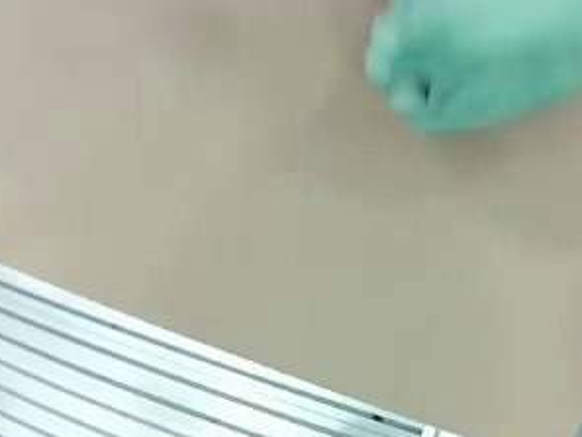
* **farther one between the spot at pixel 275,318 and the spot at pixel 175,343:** the spot at pixel 175,343
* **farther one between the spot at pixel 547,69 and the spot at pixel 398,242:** the spot at pixel 398,242
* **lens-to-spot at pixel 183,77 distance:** 62.8 cm
